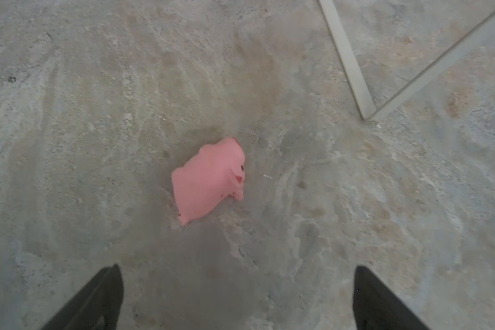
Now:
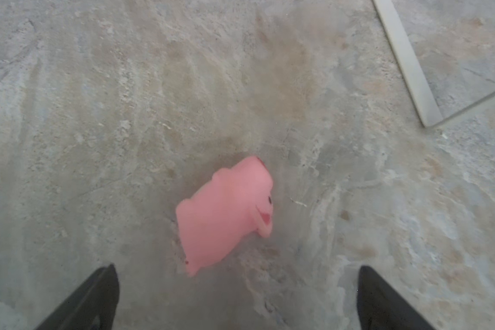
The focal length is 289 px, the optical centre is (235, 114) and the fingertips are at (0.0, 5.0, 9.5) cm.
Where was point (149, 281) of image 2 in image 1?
[149, 234]
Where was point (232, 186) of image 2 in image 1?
[215, 157]
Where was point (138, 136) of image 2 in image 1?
[139, 125]
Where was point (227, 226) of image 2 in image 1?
[210, 186]
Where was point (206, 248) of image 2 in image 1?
[194, 203]
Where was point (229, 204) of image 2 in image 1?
[212, 169]
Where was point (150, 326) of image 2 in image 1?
[150, 268]
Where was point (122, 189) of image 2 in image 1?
[127, 166]
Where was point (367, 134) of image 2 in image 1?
[319, 124]
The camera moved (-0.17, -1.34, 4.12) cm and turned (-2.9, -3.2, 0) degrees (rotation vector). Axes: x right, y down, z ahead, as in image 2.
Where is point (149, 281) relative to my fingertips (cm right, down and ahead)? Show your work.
Match in image 1: (149, 234)
Lens distortion: small
With the camera's turn undone = (149, 234) rotated by (2.9, 3.2, 0) degrees = (168, 216)
Disparity in y = 216 - 281 = -65 px
Pixels from centre = 216 - 114 = 102 px
Depth = (focal length * move down - pixels from centre * move ahead) / disparity = (289 * (-1.34) - 102 * 4.12) / (-65) = (-387.26 - 420.24) / (-65) = -807.5 / (-65) = 12.4 cm
Right of the camera ≈ -3.7 cm
Down from the camera ≈ 6.7 cm
From the fingertips = (right, down, depth) - fingertips = (-3.7, 6.7, 12.4) - (0.0, 5.0, 9.5) = (-3.7, 1.7, 2.9) cm
Is that point where the fingertips would close? no
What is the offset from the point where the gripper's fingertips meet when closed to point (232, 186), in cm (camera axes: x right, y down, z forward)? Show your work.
Match in image 1: (215, 157)
Lens distortion: small
With the camera's turn undone = (215, 157) rotated by (2.9, 3.2, 0) degrees = (231, 142)
Disparity in y = 142 - 186 = -44 px
Pixels from centre = 142 - 114 = 28 px
Depth = (focal length * move down - pixels from centre * move ahead) / disparity = (289 * (-1.34) - 28 * 4.12) / (-44) = (-387.26 - 115.36) / (-44) = -502.62 / (-44) = 11.4 cm
Right of the camera = (x - centre x) * depth / focal length = (232 - 235) * 11.4 / 289 = -0.1 cm
Down from the camera = (y - centre y) * depth / focal length = (186 - 114) * 11.4 / 289 = 2.8 cm
From the fingertips = (right, down, depth) - fingertips = (-0.1, 2.8, 11.4) - (0.0, 5.0, 9.5) = (-0.1, -2.2, 1.9) cm
Is that point where the fingertips would close? no
